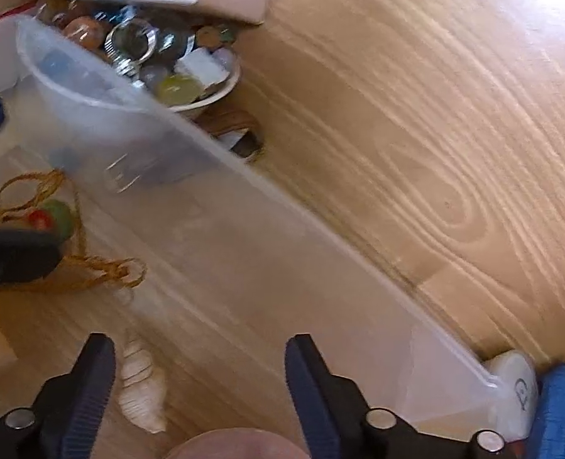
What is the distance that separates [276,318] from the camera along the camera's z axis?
0.16 meters

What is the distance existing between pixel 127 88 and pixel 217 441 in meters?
0.12

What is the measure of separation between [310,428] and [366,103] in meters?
0.17

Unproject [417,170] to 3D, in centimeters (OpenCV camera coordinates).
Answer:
(7.7, -3.3, 20.9)

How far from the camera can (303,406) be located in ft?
0.31

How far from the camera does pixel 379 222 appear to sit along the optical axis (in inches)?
9.40

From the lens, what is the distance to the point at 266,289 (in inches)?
5.96

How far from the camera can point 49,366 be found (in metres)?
0.12

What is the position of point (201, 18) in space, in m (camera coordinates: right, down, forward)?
(-0.035, -0.106, 0.171)

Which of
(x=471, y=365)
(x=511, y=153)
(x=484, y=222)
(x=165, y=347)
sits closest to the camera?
(x=471, y=365)

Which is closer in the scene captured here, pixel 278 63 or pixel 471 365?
pixel 471 365

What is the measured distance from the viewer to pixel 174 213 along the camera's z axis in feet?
0.50

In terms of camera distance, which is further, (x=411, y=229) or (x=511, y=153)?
(x=411, y=229)

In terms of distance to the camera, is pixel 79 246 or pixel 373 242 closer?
pixel 79 246

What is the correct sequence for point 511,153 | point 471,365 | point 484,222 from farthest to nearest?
point 484,222, point 511,153, point 471,365

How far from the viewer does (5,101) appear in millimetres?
142

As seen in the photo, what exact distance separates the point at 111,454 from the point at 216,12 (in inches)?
7.51

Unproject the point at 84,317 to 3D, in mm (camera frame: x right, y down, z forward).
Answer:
(-80, 36, 142)

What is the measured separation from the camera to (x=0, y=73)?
126 millimetres

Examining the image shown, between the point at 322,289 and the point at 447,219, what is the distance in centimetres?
11.9

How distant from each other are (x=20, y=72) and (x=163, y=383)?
0.502ft

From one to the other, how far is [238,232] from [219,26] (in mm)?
114

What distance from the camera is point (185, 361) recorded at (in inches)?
6.08
